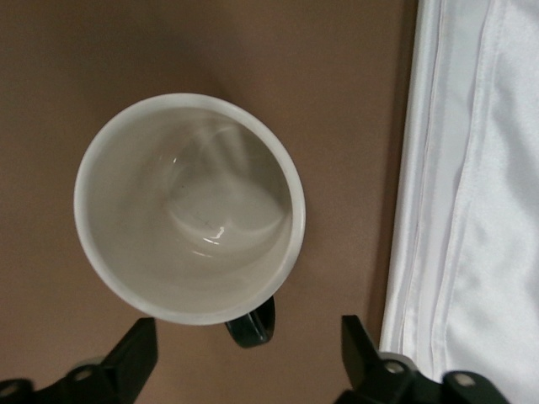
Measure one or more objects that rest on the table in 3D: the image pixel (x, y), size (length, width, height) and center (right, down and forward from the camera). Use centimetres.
1. white mug: [189, 208]; [10.4, 9.3, 8.4]; [-3.0, 0.4, 17.2] cm

